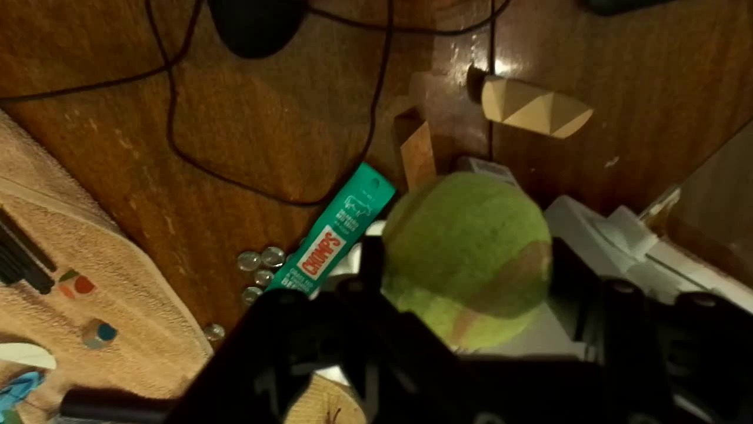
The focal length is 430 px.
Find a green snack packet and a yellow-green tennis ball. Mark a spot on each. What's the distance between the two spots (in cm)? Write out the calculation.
Green snack packet: at (332, 235), depth ≈ 32.7 cm
Yellow-green tennis ball: at (464, 247), depth ≈ 13.6 cm
Difference in the image plane ≈ 6.3 cm
Depth difference = 32.7 - 13.6 = 19.1 cm
Total distance = sqrt(difference in the image plane^2 + depth difference^2) = sqrt(6.3^2 + 19.1^2) = 20.1 cm
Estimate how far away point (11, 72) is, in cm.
28.3
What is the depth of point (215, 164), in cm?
31.8
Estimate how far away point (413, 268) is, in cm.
14.0
